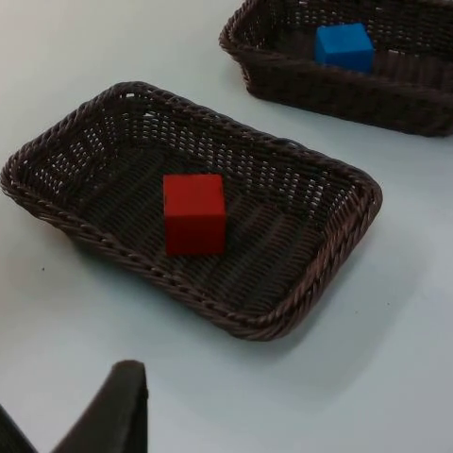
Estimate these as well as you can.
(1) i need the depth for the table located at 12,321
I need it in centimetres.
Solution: Approx. 47.2 centimetres
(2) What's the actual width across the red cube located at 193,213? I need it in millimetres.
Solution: Approx. 49 millimetres
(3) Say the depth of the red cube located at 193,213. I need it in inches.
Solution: Approx. 18.2 inches
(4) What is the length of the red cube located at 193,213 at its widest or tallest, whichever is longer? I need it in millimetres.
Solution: Approx. 69 millimetres
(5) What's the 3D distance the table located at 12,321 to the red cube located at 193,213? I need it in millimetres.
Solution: Approx. 172 millimetres
